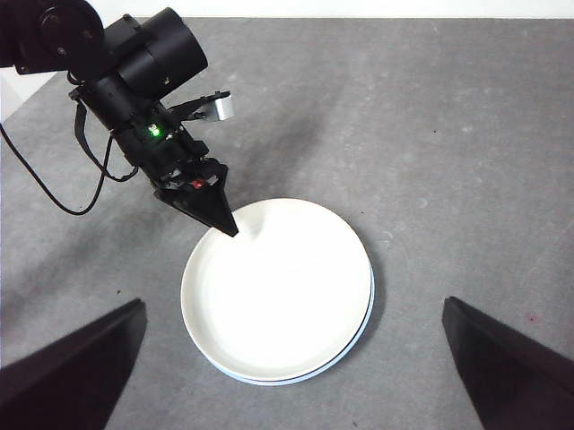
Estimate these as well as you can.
(1) How far would the fingers have to move in a straight line to touch the white plate at [275, 296], in centimeters? A rough figure will do.
Solution: 33
